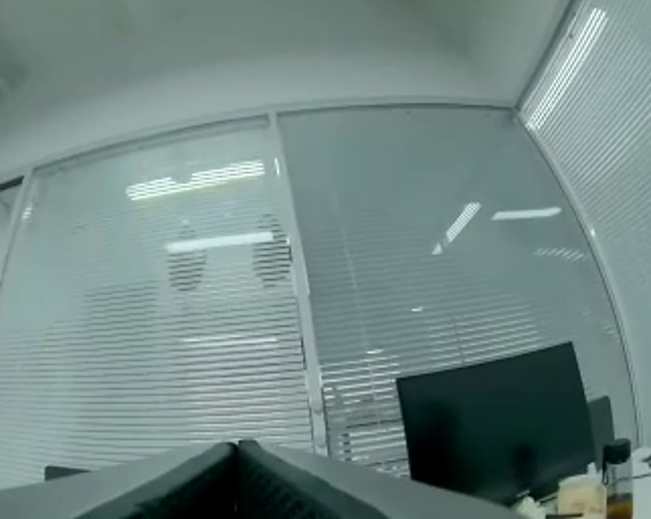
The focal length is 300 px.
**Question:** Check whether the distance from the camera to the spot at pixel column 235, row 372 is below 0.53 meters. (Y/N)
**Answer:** N.

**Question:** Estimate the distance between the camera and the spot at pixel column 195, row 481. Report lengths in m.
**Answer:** 0.066 meters.

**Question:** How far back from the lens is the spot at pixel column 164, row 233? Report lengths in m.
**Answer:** 1.103 meters.

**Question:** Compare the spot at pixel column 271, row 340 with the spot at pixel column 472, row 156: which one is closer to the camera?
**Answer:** The spot at pixel column 271, row 340.

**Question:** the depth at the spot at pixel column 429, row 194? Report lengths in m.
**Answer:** 1.297 meters.

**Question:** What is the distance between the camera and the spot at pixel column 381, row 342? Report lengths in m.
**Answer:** 0.999 meters.

